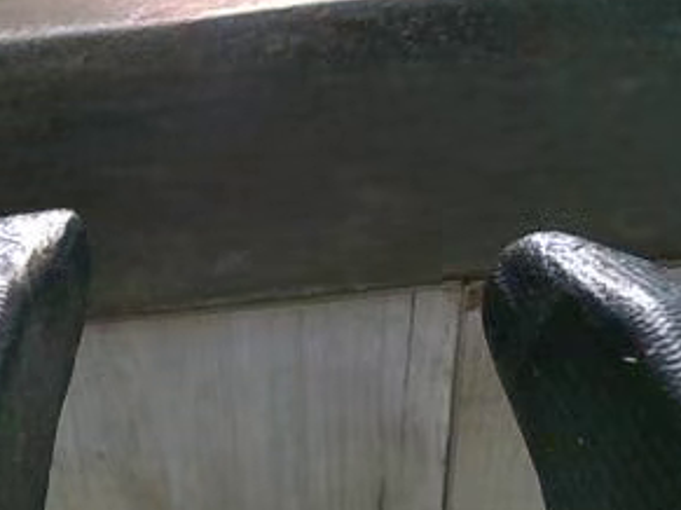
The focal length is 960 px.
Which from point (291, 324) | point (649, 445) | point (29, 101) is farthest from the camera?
point (291, 324)

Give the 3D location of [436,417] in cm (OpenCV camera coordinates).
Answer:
(2.9, 5.1, 31.1)

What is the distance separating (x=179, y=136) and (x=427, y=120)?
0.055m

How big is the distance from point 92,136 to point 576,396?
14.0 cm

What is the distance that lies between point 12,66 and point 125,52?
2.3 cm

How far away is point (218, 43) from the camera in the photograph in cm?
19.1

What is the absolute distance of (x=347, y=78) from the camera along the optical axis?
0.203 m

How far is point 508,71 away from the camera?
0.211m

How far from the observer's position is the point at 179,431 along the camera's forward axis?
0.972 ft

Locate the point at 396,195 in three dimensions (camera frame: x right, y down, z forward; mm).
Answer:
(12, -14, 226)

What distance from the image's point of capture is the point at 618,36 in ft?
0.687

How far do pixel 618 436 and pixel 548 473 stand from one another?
0.050 feet

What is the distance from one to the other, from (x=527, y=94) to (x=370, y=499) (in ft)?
0.556

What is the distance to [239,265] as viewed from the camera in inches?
9.10

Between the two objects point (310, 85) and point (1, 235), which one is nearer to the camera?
point (1, 235)

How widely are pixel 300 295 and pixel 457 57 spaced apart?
0.245 feet

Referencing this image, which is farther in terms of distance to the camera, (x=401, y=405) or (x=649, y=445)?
(x=401, y=405)

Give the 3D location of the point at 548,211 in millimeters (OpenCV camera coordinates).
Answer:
(50, -11, 240)

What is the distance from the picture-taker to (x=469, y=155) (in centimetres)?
22.4

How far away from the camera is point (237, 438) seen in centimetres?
30.2

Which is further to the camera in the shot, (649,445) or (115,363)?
(115,363)

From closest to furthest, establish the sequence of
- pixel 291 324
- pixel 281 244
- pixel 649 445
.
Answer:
pixel 649 445 < pixel 281 244 < pixel 291 324

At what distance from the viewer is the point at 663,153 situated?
0.235 m
